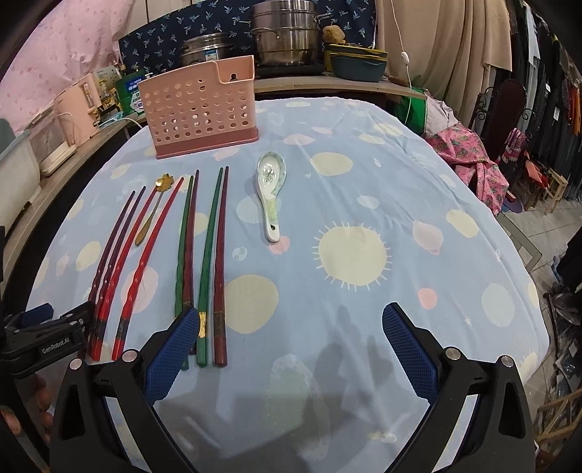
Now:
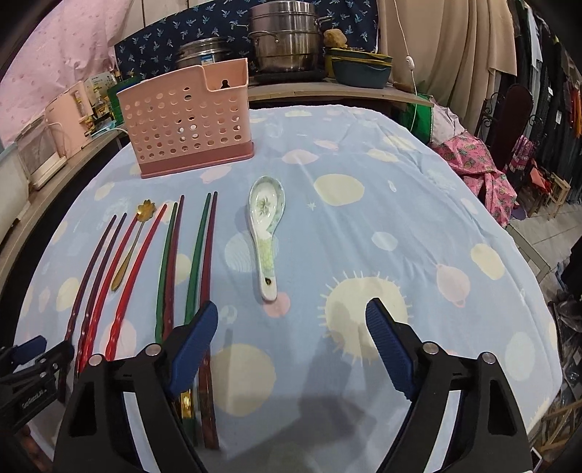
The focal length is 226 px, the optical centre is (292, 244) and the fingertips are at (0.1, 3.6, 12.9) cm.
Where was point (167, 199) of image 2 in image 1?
[184, 174]
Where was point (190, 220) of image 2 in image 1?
[206, 188]
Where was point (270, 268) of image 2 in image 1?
[274, 218]
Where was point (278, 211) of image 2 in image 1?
[280, 179]
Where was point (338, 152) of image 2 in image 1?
[332, 136]
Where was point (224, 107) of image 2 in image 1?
[234, 97]
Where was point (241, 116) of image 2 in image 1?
[248, 105]
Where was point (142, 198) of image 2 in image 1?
[161, 173]
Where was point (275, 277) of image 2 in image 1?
[278, 225]
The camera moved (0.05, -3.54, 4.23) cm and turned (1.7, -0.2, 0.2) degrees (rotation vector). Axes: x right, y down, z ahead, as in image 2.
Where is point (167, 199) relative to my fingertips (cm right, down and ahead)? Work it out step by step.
Match in image 1: (184, 174)
Lens distortion: large, but it has little effect on this depth
Without the rotation = (184, 174) rotated by (-1.7, 0.2, -0.2) degrees = (186, 182)
Parallax in x = 186 − 167 = 19 px
Pixels from centre = 186 − 292 = -106 px
Depth = (focal length × move right − pixels from centre × move ahead) ÷ parallax = (226 × 0.05 − (-106) × 4.23) ÷ 19 = (11.3 − (-448.38)) ÷ 19 = 459.68 ÷ 19 = 24.2 cm
Right of the camera ≈ -15.3 cm
Down from the camera ≈ -5.5 cm
From the fingertips = (right, down, depth) − fingertips = (-15.3, -5.5, 24.2) − (0.1, 3.6, 12.9) = (-15.4, -9.1, 11.3) cm
Would closing now pinch that exact spot? no
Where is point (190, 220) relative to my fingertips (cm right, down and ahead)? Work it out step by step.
Match in image 1: (206, 188)
Lens distortion: too large to triangulate
Depth ≈ 21.2 cm
Right of the camera ≈ -10.4 cm
Down from the camera ≈ -2.4 cm
From the fingertips = (right, down, depth) − fingertips = (-10.4, -2.4, 21.2) − (0.1, 3.6, 12.9) = (-10.5, -6.0, 8.3) cm
Would closing now pinch that exact spot? no
